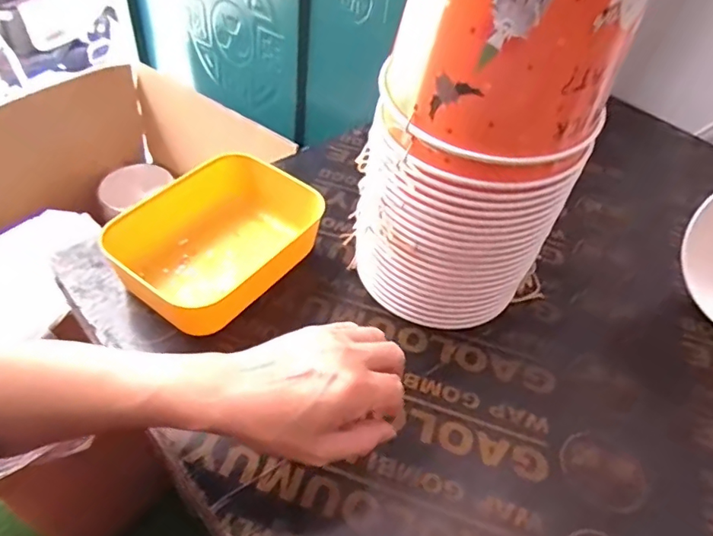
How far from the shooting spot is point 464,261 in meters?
0.446

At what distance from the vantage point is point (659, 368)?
0.485 m

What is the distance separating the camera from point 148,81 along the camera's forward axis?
1107 millimetres

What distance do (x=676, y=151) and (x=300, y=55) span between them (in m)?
0.564

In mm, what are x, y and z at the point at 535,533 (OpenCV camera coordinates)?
(126, 190, 371)

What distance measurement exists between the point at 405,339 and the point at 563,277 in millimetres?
193

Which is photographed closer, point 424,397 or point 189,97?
point 424,397

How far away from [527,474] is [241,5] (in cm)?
80.9

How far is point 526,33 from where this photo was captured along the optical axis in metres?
0.308

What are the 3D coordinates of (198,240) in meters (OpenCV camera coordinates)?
(-0.170, -0.029, 0.543)

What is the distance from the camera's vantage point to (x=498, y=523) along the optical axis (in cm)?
37.1

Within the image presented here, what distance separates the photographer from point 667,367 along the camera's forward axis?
1.597 ft

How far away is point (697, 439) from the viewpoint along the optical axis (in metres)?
0.445

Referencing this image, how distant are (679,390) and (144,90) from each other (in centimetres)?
110.4

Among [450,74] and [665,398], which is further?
[665,398]

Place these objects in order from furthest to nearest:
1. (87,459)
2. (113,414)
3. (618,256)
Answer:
(87,459) → (618,256) → (113,414)

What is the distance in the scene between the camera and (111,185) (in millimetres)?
1122

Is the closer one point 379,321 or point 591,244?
point 379,321

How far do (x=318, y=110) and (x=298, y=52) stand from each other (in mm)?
95

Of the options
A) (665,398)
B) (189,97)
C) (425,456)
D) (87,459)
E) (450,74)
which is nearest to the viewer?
(450,74)

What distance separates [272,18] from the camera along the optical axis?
0.865 metres

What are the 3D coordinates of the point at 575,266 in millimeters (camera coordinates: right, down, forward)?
(225, 0, 567)

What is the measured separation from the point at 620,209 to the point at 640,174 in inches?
3.24
